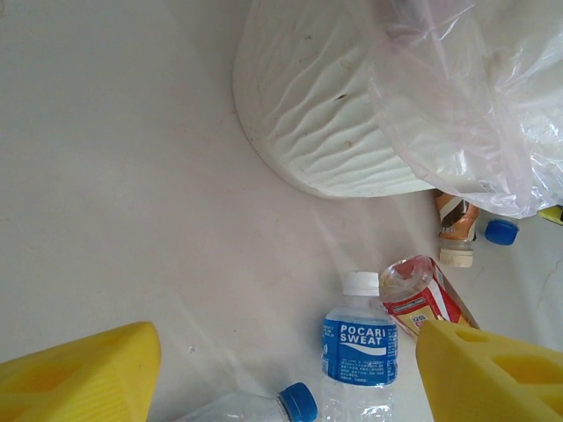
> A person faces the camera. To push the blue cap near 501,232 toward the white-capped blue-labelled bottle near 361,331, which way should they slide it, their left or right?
right
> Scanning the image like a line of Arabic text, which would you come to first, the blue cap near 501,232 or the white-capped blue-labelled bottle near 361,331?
the blue cap
